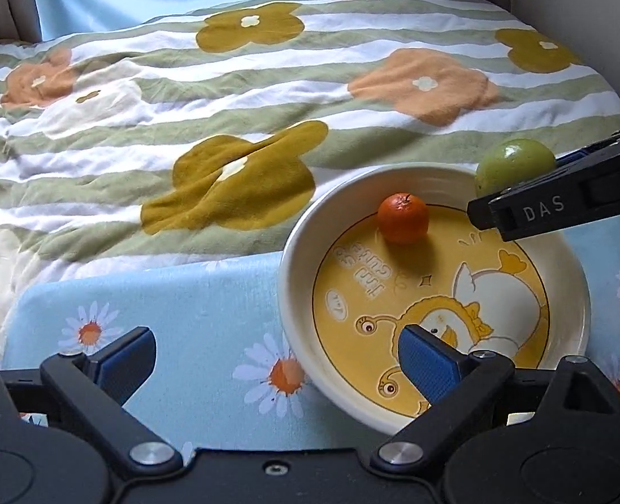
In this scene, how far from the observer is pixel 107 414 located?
7.1cm

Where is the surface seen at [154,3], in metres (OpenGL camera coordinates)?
(-0.521, 0.854, -1.196)

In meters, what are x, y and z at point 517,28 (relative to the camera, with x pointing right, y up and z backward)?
(0.566, 0.582, -0.905)

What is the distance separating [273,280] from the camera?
0.952 feet

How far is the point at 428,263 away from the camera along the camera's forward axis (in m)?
0.282

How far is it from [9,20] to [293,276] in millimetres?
1491

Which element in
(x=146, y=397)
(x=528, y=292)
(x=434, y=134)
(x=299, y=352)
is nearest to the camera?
(x=299, y=352)

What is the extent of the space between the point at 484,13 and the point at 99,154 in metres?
1.055

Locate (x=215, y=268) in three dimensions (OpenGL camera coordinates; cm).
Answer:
(-6.8, -1.2, -29.9)

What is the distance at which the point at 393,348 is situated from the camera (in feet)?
0.815

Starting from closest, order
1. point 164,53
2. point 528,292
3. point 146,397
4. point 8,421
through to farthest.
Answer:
point 8,421 → point 146,397 → point 528,292 → point 164,53

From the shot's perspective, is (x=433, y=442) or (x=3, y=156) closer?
(x=433, y=442)

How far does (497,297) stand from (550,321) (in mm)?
42

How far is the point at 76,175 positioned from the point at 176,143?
196 millimetres

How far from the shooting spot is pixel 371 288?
0.274 meters

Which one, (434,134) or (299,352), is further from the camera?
(434,134)

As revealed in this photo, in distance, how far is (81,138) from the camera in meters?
0.721

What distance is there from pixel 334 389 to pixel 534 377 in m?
0.129

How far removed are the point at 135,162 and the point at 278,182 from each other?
0.904ft

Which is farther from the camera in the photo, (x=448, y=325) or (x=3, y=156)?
(x=3, y=156)

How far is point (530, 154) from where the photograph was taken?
0.212 meters

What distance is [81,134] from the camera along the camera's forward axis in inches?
28.60

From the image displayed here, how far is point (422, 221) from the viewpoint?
11.00 inches
